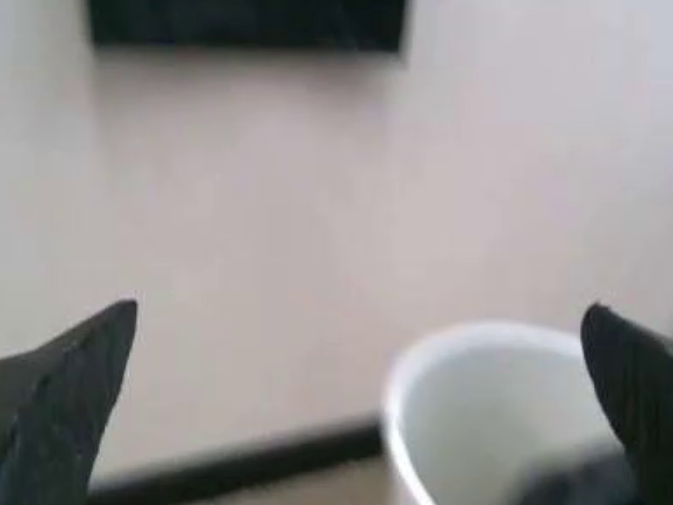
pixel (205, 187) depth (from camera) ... 23.0 inches
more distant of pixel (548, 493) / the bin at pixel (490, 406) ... The bin at pixel (490, 406)
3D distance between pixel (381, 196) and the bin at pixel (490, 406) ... 9.6 inches
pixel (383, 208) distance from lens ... 27.1 inches
